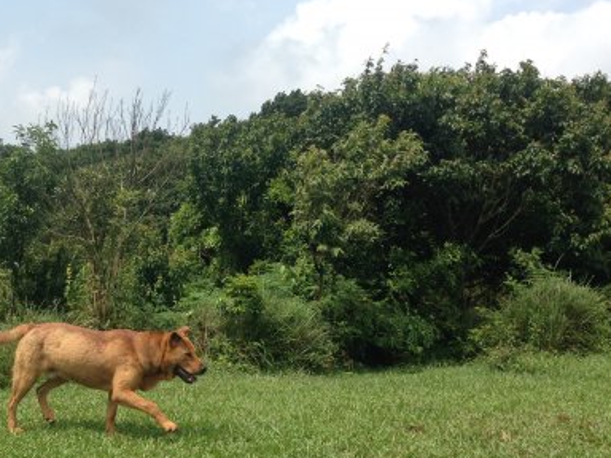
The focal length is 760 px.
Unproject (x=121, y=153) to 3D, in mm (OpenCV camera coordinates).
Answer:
(-4469, -1840, 18296)

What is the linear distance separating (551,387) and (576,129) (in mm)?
9502

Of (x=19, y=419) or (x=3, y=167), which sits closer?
(x=19, y=419)

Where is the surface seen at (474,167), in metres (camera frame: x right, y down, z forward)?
(4.12, -1.50, 19.13)

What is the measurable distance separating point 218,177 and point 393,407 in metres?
11.1

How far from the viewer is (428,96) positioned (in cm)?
1915

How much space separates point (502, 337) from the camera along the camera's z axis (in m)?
16.2

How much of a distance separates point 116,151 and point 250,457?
12676 mm

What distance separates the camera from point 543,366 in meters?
13.6

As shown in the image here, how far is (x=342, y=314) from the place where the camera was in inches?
661

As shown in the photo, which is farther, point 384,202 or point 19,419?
point 384,202

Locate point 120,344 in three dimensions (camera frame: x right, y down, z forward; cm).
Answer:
(-193, 120, 782)

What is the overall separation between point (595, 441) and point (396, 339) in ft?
30.4

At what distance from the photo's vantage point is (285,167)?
19774mm

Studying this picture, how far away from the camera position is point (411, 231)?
65.6 ft

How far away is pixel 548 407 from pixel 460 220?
11111mm

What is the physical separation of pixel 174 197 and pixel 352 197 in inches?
317

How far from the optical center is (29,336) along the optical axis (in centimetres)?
796

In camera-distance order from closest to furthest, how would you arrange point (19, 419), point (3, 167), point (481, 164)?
point (19, 419) → point (3, 167) → point (481, 164)

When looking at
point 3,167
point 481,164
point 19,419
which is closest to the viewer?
point 19,419

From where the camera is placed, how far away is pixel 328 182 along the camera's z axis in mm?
16367

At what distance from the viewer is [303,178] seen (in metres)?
17.0

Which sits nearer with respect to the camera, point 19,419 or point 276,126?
point 19,419
